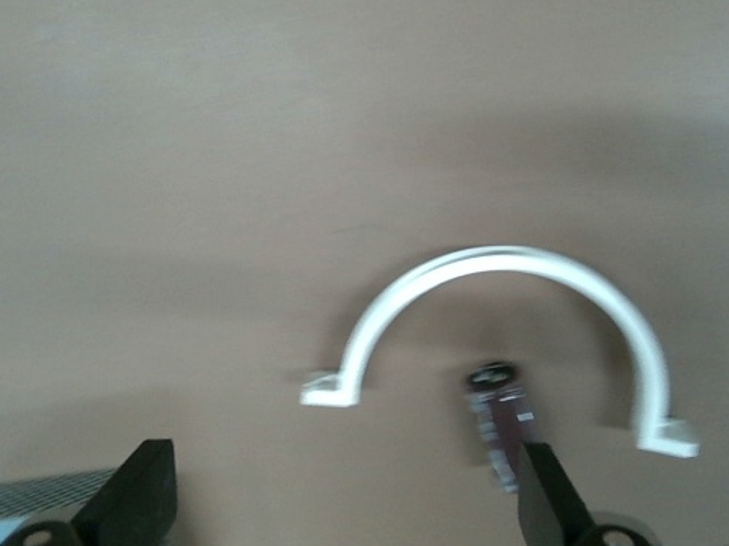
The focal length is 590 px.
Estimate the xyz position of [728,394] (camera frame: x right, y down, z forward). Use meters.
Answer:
(0.192, 0.064, 0.303)

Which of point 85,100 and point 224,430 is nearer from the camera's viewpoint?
point 85,100

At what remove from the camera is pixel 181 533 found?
0.367 m

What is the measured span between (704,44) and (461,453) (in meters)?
0.241

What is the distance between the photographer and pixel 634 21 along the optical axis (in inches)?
10.24

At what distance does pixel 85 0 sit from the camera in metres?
0.286

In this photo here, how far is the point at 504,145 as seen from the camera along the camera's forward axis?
0.925ft

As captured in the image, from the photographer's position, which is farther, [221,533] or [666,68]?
[221,533]

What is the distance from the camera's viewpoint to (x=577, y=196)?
0.285 m

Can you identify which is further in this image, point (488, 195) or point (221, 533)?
point (221, 533)

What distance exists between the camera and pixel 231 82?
28.9 centimetres

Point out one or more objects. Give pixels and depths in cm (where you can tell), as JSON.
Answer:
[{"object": "white half-ring clamp", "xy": [500, 261]}, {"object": "capacitor", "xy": [500, 420], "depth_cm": 29.5}]

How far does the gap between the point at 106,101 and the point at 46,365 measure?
158 millimetres

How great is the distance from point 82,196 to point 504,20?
0.770 feet

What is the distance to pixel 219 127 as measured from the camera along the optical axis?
0.296m

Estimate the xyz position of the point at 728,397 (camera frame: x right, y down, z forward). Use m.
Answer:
(0.193, 0.066, 0.304)

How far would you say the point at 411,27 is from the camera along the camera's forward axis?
10.72 inches

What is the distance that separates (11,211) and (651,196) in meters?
0.335
